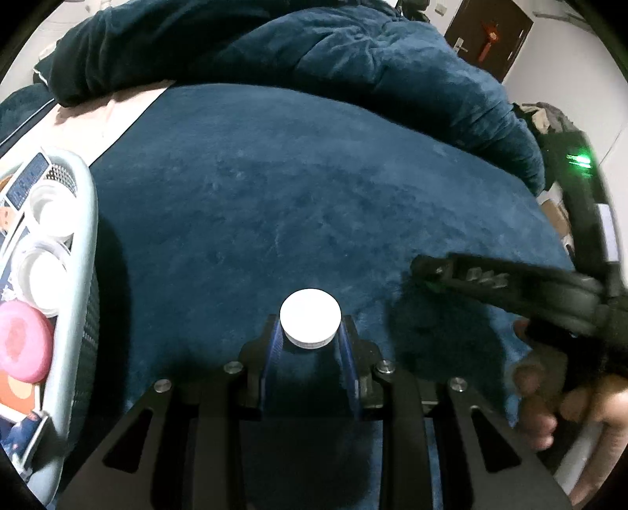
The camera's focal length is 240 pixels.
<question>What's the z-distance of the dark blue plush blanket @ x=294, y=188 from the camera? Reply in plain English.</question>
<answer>Estimated at 8.6 inches.</answer>
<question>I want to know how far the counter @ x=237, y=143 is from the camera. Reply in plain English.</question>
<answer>I'd need a view that shows the counter, and this one doesn't.</answer>
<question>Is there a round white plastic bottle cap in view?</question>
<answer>Yes.</answer>
